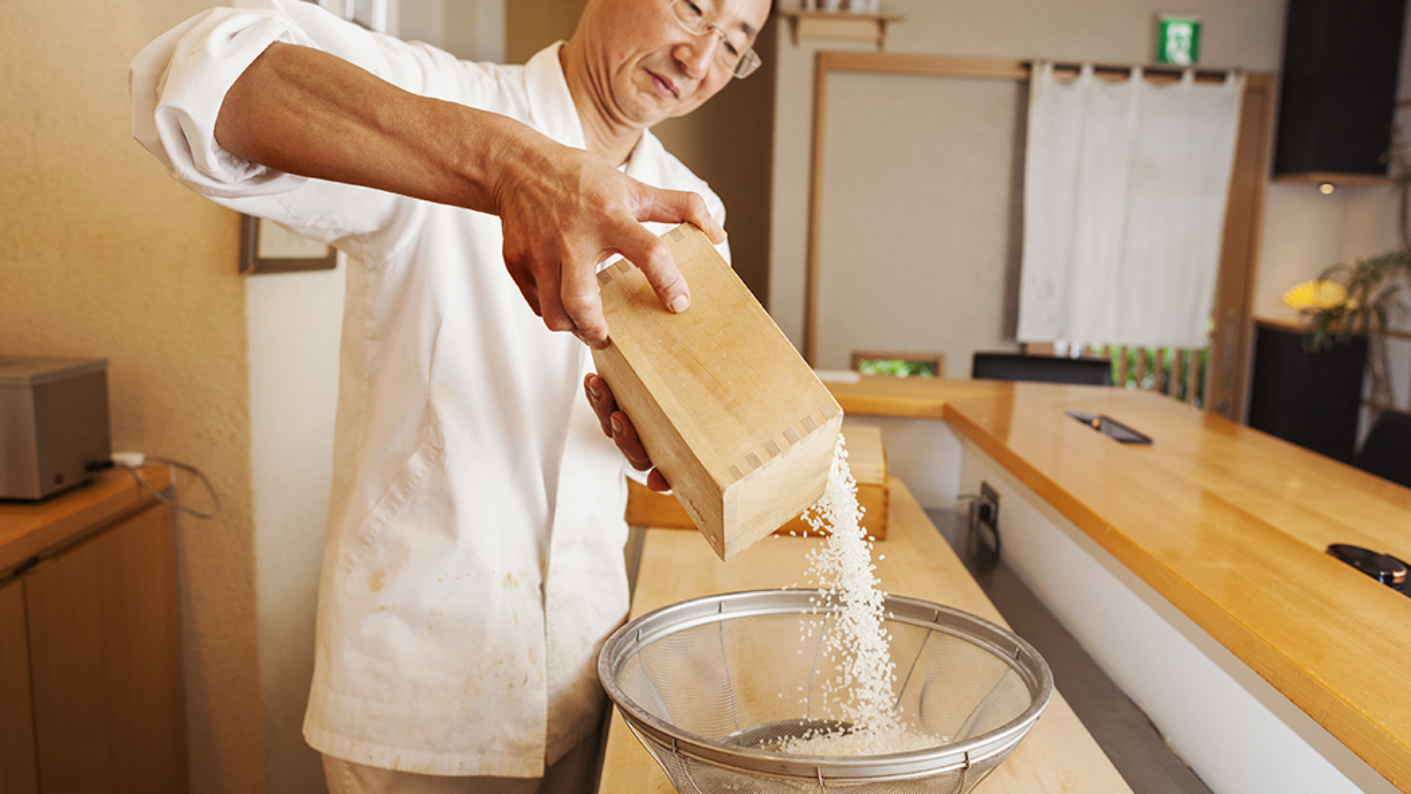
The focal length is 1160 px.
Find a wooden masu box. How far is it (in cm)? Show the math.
Pixel: (718, 398)
Opposite edges: (628, 262), (783, 523)
Apparent size = √((783 - 628)² + (523 - 262)²) = 304 px
Physical size ≈ 20.0 cm
Depth = focal length · physical size / apparent size = 1160 · 20.0 / 304 = 76.3 cm
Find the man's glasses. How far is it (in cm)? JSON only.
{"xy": [702, 22], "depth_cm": 108.6}
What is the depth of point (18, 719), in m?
1.211
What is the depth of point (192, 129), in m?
0.734
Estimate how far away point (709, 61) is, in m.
1.100
